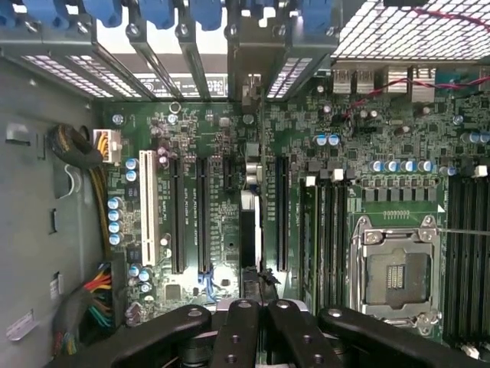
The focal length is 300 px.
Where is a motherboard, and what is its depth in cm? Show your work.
Position in the image: (351, 187)
Endpoints: (110, 209), (447, 217)
Apparent size = sqrt((447 - 110)^2 + (217 - 209)^2) = 337 px
Physical size ≈ 27.0 cm
Depth = focal length * physical size / apparent size = 300 * 27.0 / 337 = 24.0 cm
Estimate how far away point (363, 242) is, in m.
0.241
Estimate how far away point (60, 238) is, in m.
0.182
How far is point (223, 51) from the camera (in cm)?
13.7
